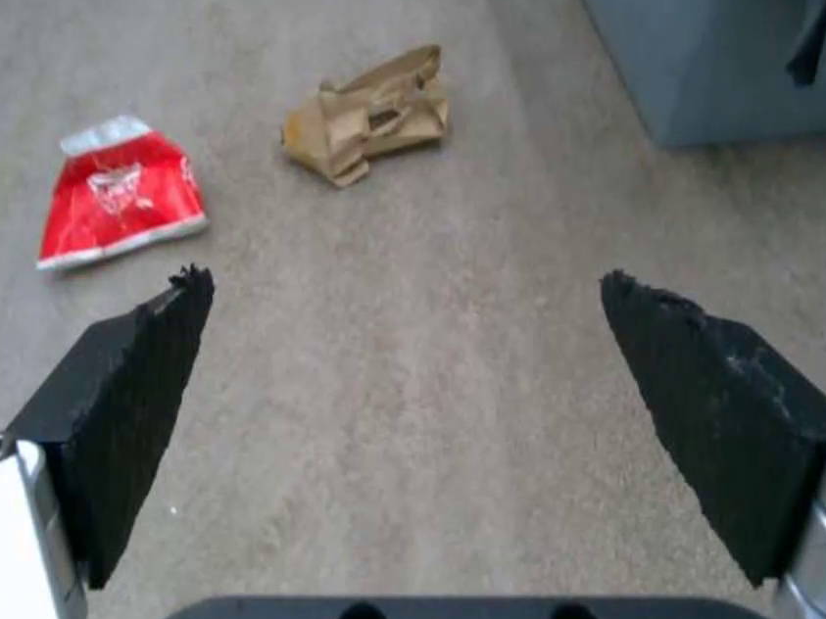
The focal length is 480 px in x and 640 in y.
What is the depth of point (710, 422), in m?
0.09
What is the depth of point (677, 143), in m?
0.47
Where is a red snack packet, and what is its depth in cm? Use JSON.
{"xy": [121, 191], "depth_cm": 46.0}
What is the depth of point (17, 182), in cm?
53.9
